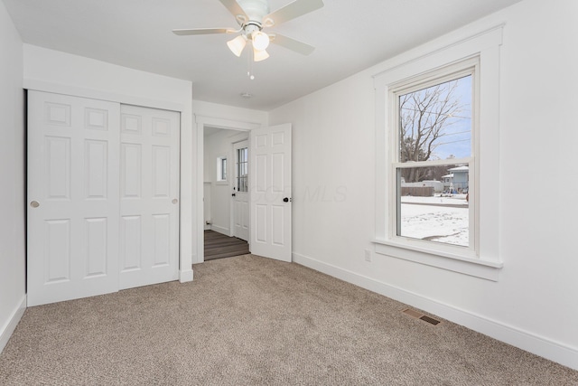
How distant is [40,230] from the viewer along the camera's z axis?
2.62 metres

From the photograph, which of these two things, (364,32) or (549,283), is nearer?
(549,283)

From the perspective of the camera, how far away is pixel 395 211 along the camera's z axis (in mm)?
2922

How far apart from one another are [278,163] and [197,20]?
2.38 meters

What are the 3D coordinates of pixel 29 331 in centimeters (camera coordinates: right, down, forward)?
(-205, 109, 214)

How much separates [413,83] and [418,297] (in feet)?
6.89

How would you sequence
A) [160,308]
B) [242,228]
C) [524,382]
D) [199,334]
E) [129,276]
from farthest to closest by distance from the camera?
[242,228], [129,276], [160,308], [199,334], [524,382]

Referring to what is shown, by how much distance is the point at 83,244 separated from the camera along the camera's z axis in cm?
281

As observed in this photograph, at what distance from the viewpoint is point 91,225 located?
2846mm

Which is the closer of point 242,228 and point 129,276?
point 129,276

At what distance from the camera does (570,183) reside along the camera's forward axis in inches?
69.8

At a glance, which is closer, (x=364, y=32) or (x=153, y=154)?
(x=364, y=32)

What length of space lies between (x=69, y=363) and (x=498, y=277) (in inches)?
122

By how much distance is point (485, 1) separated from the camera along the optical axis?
1.95 meters

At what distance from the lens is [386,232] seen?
2912mm

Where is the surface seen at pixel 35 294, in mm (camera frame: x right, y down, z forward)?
(-2442, 975, 2607)

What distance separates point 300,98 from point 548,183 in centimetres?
308

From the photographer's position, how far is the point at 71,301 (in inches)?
107

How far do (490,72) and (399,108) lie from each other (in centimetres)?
89

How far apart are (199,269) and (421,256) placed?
2.83m

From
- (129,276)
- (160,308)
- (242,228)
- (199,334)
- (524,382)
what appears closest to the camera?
(524,382)

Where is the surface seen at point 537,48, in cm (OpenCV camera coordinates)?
(174, -101, 189)

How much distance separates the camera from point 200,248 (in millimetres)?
4180
